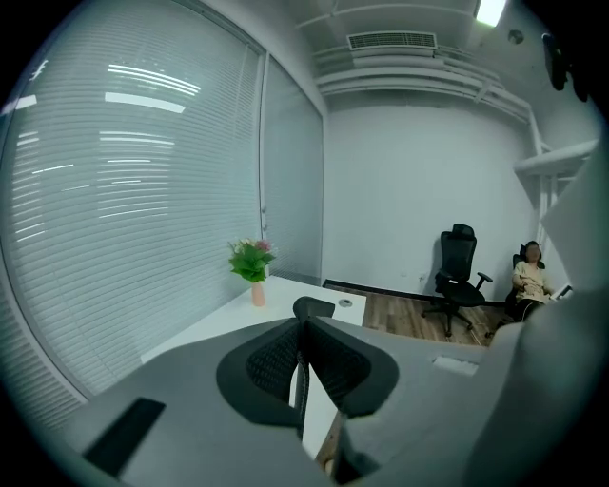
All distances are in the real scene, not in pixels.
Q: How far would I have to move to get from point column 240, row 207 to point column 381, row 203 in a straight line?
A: around 166 cm
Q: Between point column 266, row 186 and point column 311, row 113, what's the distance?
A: around 122 cm
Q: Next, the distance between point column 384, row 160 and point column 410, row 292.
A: around 187 cm
